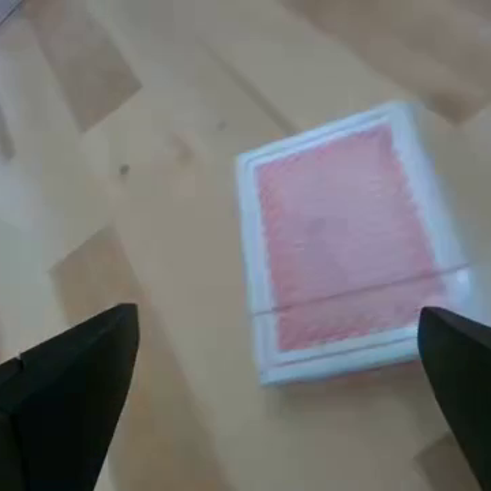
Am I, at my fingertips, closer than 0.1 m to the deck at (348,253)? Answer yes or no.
Yes.

